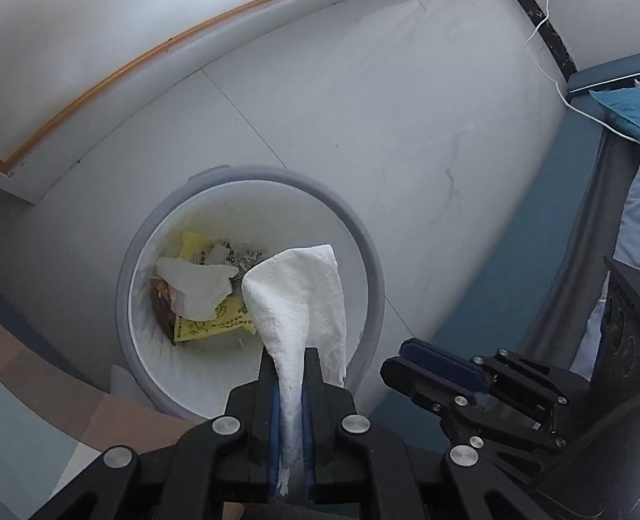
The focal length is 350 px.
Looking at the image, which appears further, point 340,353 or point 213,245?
point 213,245

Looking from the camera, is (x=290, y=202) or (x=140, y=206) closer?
(x=290, y=202)

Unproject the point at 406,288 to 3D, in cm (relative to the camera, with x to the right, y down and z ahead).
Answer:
(14.4, 4.6, 56.1)

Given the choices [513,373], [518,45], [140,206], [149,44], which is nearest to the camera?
[513,373]

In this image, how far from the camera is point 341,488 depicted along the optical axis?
0.201ft

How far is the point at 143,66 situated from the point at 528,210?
70.9cm

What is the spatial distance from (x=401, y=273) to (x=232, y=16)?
449mm

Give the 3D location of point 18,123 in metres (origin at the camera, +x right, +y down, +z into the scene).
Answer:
(-0.254, -0.123, 0.196)

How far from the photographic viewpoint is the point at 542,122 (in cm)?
80.7

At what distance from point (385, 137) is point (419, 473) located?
555 millimetres

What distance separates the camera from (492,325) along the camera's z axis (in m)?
0.470

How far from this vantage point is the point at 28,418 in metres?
0.118

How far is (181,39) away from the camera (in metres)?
0.297

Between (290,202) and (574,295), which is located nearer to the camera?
(290,202)

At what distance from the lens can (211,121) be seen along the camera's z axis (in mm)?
430

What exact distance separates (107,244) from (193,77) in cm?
25.8

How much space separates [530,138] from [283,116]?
2.273ft

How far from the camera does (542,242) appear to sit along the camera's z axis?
1.695 ft

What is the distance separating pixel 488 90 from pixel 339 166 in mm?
493

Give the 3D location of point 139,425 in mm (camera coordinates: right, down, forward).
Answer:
(-95, 88, 151)

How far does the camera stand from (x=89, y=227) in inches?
14.36

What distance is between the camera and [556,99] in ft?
2.885

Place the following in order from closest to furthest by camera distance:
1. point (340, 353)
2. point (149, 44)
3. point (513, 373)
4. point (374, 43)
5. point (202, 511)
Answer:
point (202, 511), point (340, 353), point (513, 373), point (149, 44), point (374, 43)
